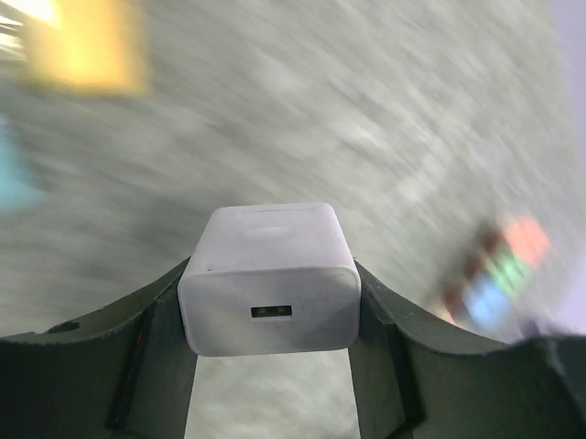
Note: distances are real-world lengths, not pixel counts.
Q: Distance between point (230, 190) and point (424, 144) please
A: Around 8.0 inches.
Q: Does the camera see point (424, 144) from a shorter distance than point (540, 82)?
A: yes
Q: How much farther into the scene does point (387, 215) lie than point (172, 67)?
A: Point (387, 215) sits 5.6 inches further back.
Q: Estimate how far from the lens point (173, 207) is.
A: The depth is 8.1 inches.
